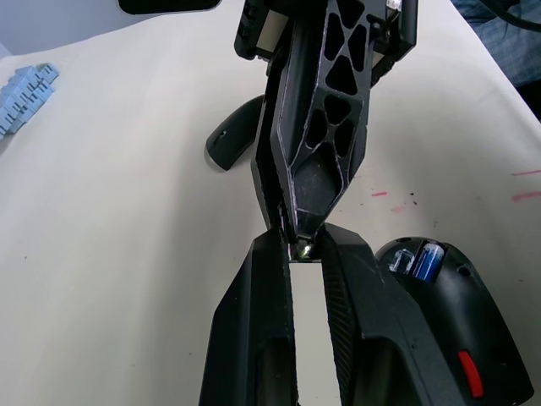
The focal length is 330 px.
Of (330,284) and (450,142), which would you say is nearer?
(330,284)

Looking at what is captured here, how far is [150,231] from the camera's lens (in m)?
0.30

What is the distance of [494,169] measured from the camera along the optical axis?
0.821 feet

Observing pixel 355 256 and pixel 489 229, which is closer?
pixel 355 256

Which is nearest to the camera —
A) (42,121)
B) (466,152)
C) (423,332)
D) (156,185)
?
(423,332)

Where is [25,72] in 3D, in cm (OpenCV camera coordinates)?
(-40.2, -20.8, 52.3)

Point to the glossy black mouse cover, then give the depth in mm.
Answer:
(236, 135), 322 mm

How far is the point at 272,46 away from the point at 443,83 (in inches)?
10.09

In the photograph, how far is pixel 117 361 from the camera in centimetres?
23.6

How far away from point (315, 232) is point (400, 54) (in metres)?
0.07

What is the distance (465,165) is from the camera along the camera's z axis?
0.26m

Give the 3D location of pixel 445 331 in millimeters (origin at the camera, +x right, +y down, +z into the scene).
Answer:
(95, 72, 183)

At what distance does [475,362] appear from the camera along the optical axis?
0.17 metres

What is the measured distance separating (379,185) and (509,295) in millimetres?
113

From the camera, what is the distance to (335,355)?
2.96 inches

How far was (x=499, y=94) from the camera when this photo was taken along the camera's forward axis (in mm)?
296

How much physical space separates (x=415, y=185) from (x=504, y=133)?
8.8 centimetres

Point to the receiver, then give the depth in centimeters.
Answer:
[301,251], 9.3 centimeters

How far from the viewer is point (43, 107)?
525 millimetres
